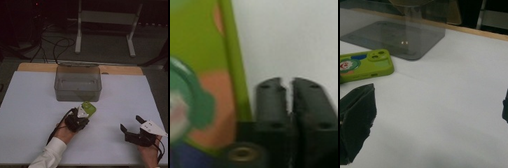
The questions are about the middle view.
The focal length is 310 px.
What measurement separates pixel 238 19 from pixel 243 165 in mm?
92

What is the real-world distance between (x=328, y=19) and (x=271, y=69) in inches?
1.51

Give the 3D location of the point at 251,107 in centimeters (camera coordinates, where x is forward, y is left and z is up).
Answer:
(11.3, 0.1, -0.8)

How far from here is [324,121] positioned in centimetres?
7.9

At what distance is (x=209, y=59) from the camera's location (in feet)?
0.399

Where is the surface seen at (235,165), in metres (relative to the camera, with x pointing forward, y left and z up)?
(0.065, 0.004, -0.017)

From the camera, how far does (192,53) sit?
123 mm

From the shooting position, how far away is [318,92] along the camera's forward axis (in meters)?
0.095

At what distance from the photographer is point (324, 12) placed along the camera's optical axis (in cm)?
14.7

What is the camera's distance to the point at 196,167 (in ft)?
0.335

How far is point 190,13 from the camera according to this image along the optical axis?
132 mm

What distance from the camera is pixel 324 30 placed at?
0.142 meters

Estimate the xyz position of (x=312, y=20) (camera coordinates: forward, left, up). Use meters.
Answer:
(0.144, -0.027, 0.029)

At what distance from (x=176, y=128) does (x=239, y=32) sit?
0.055 m

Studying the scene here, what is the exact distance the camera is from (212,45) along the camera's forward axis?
0.409 ft
